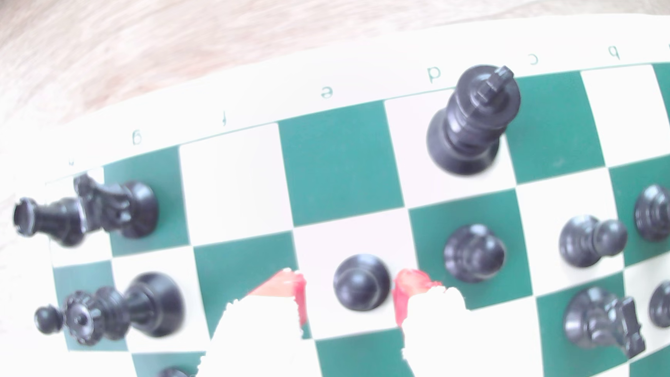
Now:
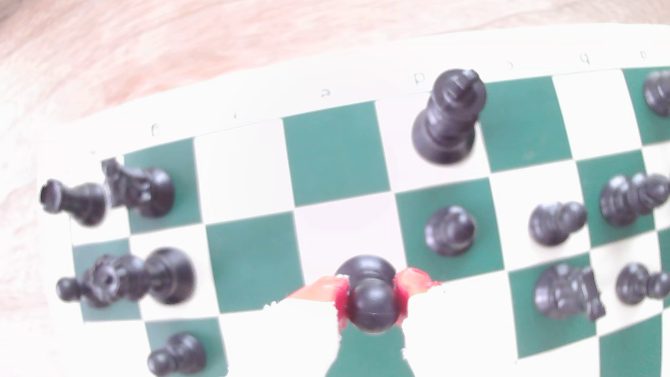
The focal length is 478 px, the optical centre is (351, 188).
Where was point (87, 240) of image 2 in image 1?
[68, 262]
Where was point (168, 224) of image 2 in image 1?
[153, 245]
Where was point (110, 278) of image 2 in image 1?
[83, 319]
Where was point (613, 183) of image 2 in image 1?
[649, 194]
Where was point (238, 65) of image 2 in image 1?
[227, 63]
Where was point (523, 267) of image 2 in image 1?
[552, 291]
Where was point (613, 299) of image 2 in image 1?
[646, 322]
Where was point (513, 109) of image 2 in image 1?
[542, 110]
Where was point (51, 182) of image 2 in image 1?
[24, 201]
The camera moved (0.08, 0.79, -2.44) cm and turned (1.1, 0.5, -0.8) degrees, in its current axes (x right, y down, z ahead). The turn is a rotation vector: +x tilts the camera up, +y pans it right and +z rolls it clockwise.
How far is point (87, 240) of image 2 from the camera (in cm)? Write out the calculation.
Same point in image 1: (68, 262)
Lens distortion: too large to triangulate
Estimated depth ≈ 18.7 cm
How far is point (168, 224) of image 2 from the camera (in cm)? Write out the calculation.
Same point in image 1: (153, 245)
Lens distortion: too large to triangulate
Estimated depth ≈ 18.4 cm
